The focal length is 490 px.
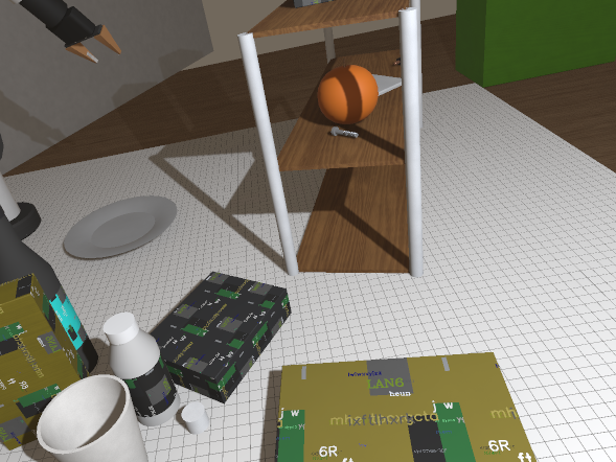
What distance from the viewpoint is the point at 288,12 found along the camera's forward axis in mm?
581

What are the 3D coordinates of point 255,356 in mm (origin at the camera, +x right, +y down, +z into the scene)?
(-59, 141, 545)

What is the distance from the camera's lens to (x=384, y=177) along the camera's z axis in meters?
0.860

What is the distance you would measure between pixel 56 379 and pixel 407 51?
1.554 feet

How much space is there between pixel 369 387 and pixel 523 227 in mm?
361

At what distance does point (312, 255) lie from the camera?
2.277 feet

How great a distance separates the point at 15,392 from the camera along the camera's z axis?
458 mm

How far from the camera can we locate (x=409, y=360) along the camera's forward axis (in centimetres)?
48.1

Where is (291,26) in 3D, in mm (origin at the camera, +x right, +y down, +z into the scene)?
(-17, -208, 498)

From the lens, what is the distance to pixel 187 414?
473 mm

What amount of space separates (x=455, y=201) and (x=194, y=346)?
46.1cm

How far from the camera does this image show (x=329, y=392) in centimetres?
46.1

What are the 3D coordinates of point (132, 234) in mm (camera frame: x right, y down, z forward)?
(-303, 6, 823)

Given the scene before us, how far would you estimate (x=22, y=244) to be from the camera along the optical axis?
1.598ft

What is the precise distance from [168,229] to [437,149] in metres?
0.512

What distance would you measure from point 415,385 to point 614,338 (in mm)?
217

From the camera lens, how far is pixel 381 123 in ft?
2.146

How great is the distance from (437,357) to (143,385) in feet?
0.929
